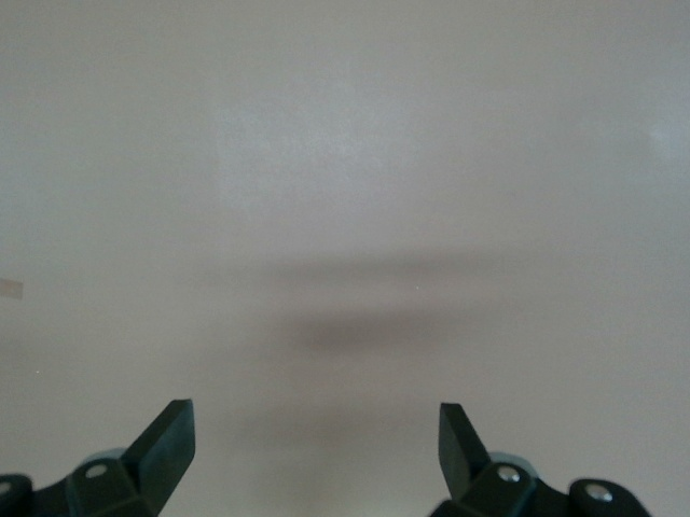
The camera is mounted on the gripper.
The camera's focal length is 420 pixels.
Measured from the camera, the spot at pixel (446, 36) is 0.497 metres away.
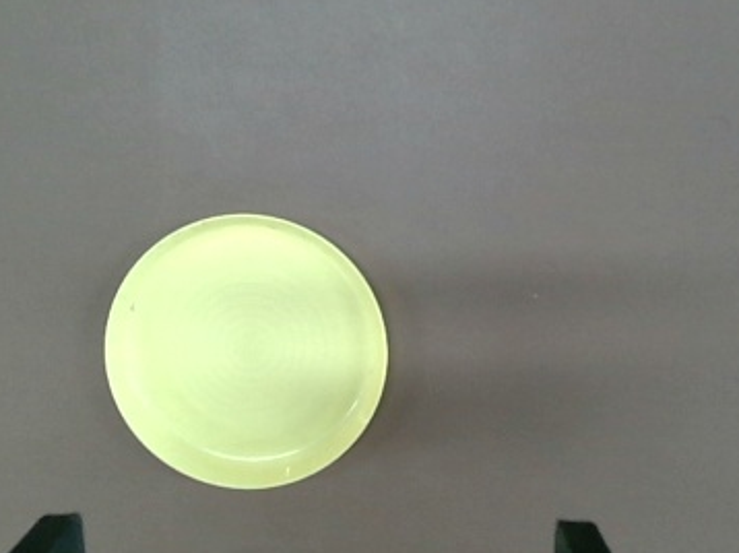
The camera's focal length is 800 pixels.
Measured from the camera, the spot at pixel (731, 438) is 0.552 metres away.
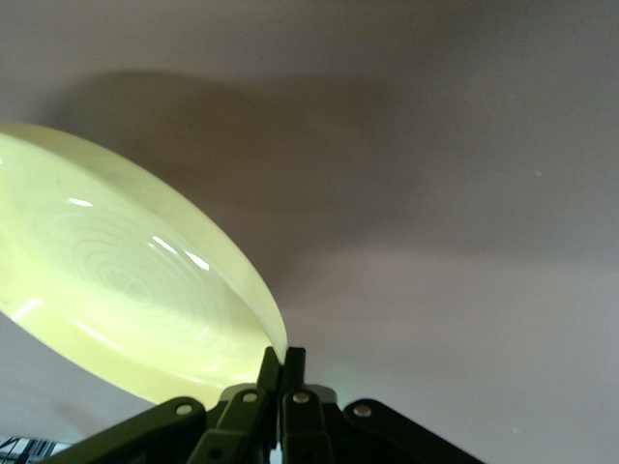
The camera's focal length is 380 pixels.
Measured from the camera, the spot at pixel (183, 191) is 0.215 metres away.
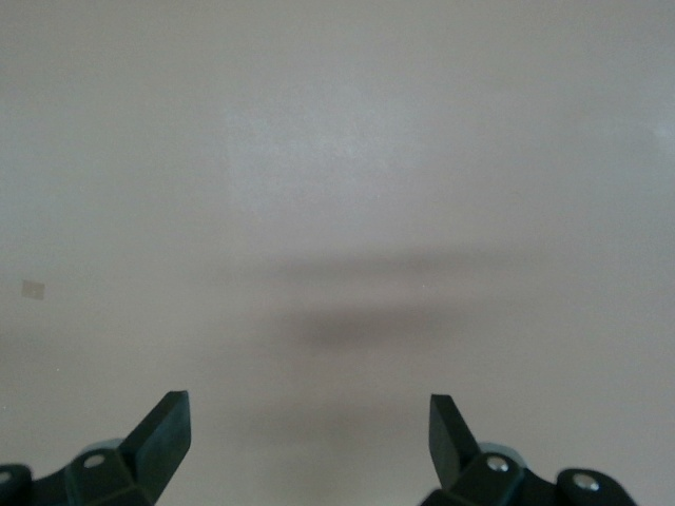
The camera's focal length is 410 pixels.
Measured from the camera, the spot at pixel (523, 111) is 0.508 metres away.
